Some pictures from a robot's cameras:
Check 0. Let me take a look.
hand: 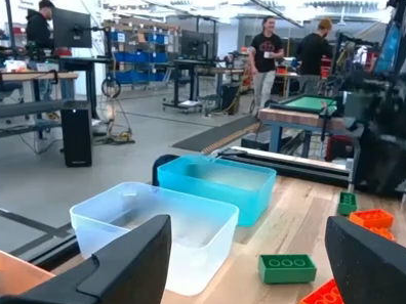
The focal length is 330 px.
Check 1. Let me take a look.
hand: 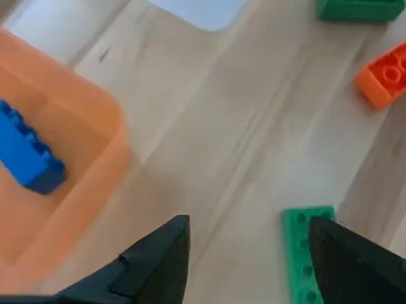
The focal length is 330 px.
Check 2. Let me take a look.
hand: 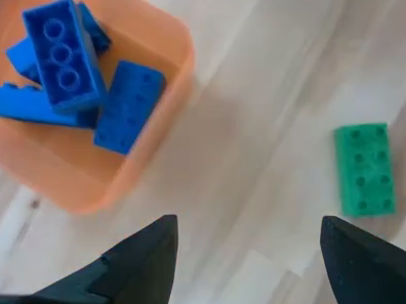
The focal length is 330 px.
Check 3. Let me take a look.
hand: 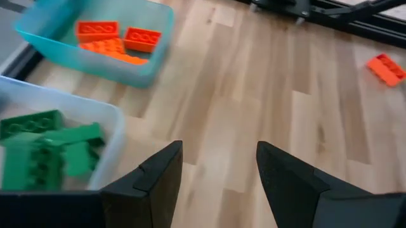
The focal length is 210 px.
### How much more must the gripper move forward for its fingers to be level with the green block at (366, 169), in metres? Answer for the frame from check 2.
0.117 metres

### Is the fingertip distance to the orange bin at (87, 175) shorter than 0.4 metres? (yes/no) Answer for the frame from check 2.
yes

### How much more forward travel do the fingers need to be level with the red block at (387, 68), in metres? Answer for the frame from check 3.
0.294 metres

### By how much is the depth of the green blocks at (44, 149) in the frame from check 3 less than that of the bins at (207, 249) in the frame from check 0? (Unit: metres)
0.141 metres

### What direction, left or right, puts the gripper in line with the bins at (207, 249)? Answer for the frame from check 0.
left

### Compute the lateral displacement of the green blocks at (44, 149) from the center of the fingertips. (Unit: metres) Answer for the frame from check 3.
0.172 metres to the left

